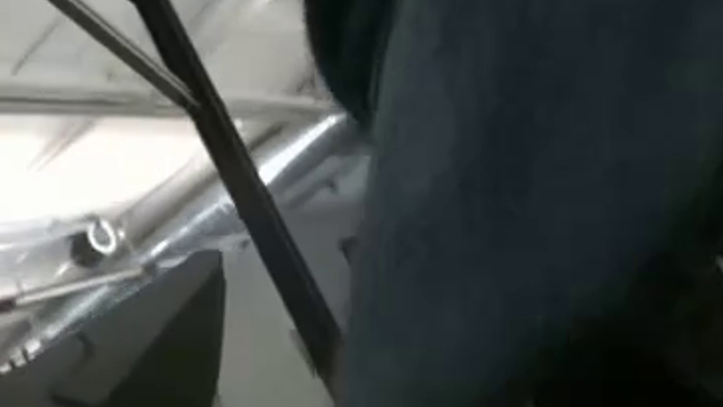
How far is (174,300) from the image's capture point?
3.27 inches

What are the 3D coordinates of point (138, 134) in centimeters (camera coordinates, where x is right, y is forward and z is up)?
(-148.1, 417.0, 45.5)

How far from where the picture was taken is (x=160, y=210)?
527.9cm

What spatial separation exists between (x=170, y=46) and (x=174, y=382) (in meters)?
0.757

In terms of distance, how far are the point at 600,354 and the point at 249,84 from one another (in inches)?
178.51

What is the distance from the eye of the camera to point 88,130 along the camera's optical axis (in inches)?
151.62

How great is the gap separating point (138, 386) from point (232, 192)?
2.276 ft

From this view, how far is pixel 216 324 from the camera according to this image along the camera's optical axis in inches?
3.77

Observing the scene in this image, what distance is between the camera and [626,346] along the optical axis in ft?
0.257

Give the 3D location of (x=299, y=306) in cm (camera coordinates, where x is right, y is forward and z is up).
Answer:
(-7.0, 72.1, -11.3)

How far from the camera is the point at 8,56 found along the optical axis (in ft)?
9.947

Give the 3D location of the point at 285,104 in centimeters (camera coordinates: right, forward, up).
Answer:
(-57.4, 480.6, 74.1)

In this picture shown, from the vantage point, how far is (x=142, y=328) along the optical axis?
0.244ft

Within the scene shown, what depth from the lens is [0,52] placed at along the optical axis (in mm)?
2982

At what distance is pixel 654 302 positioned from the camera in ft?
0.265
